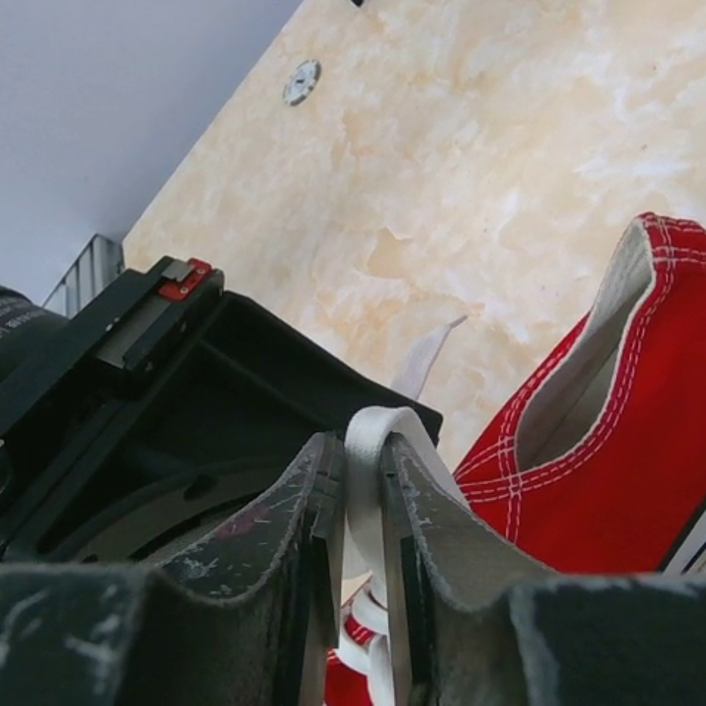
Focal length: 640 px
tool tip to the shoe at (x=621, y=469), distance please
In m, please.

Approx. 0.08 m.

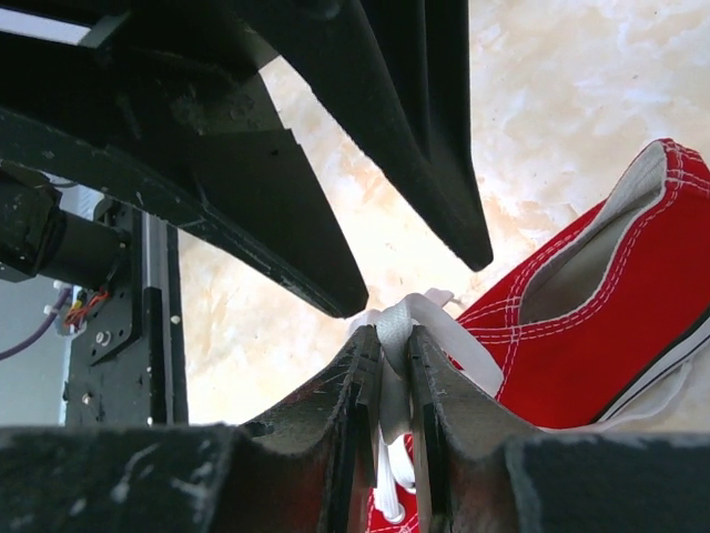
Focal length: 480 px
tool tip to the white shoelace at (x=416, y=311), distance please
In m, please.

Approx. 0.01 m.

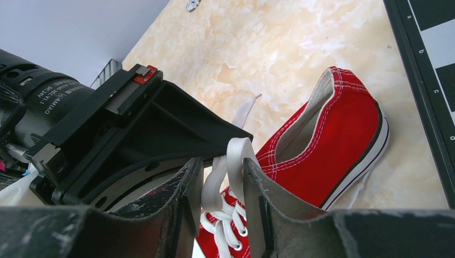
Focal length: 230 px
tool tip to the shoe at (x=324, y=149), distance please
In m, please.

Approx. 0.08 m.

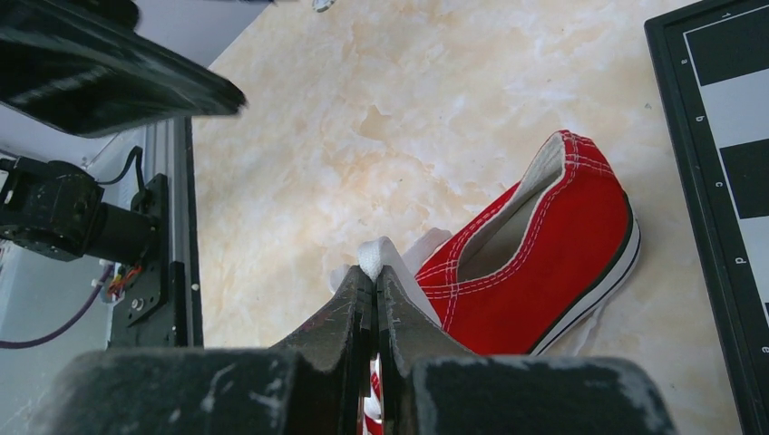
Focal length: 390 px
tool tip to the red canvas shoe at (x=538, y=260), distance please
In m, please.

Approx. 0.08 m.

